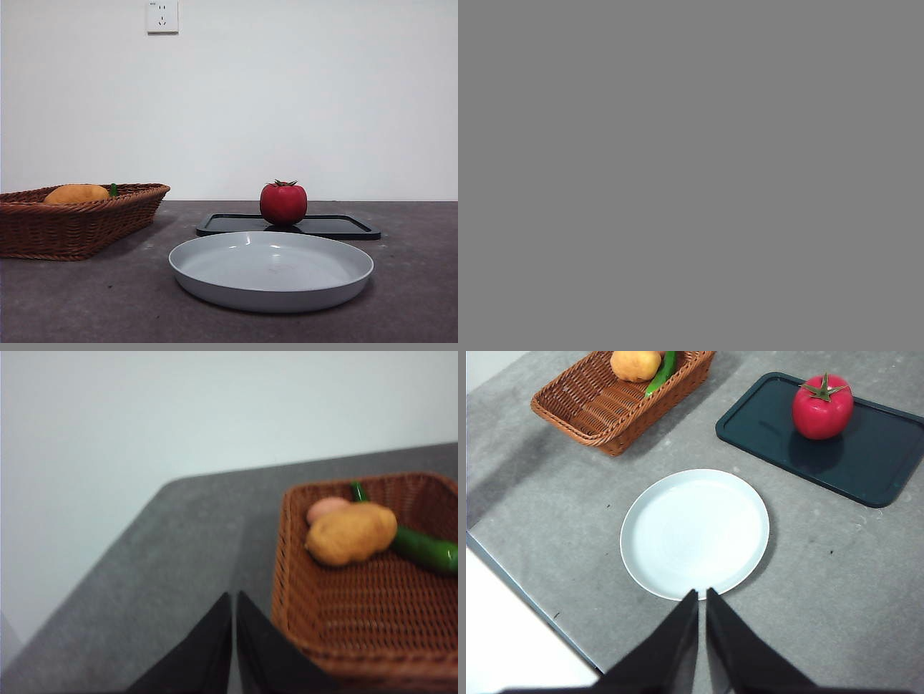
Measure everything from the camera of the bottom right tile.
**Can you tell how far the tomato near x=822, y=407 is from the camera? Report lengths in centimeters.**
39.7 cm

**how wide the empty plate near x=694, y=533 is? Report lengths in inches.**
7.3 in

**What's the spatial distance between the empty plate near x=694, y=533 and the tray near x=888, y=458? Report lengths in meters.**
0.263 m

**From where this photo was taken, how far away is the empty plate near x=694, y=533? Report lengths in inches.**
16.0 in

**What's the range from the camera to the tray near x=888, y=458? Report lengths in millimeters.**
411 mm

